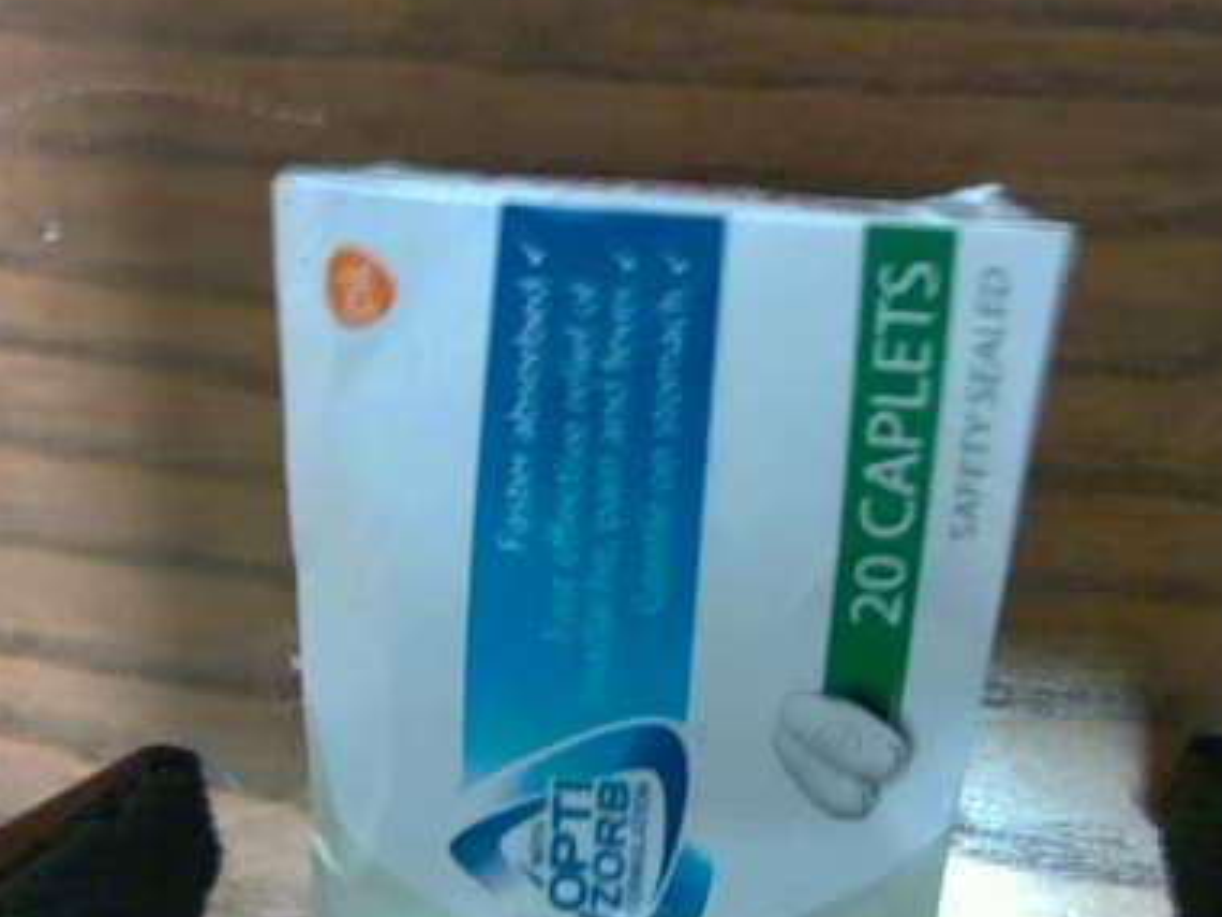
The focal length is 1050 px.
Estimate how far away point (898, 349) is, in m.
0.06
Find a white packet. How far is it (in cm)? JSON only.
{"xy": [660, 397], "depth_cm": 6.5}
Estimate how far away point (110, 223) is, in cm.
9.7
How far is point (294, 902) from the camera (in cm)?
11.2
